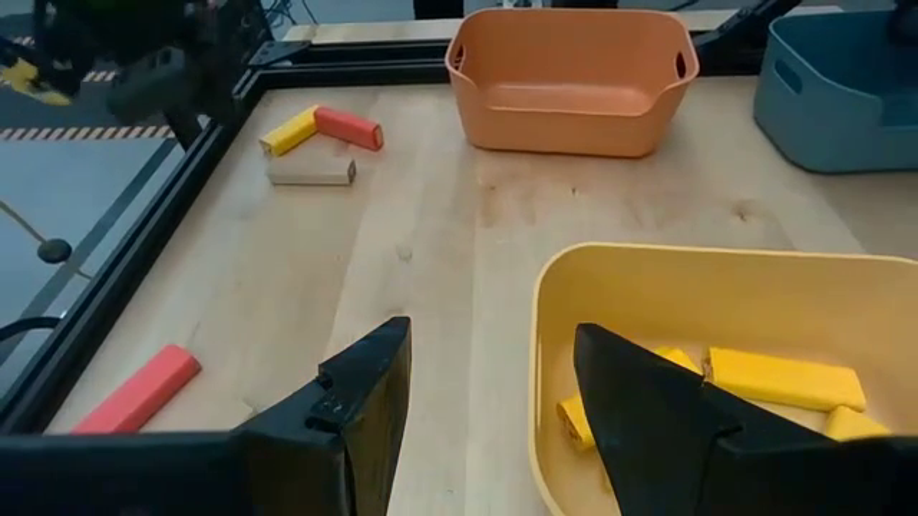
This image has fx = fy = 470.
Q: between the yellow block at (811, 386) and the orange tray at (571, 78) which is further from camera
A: orange tray
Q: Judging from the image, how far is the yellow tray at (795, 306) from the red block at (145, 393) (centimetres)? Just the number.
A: 37.7
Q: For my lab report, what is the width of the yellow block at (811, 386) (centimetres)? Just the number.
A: 2.5
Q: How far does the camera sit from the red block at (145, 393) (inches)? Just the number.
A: 10.9
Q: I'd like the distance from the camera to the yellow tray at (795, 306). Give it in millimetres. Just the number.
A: 252
